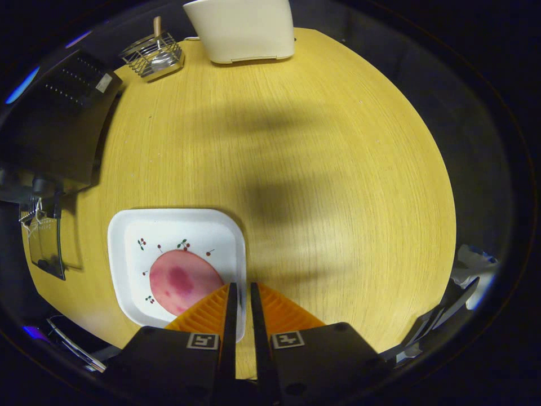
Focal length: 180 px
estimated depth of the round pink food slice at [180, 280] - 147 millimeters
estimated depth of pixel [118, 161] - 166 millimeters
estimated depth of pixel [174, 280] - 147 millimeters
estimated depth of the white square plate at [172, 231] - 158 millimeters
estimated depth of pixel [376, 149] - 165 millimeters
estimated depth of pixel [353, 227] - 158 millimeters
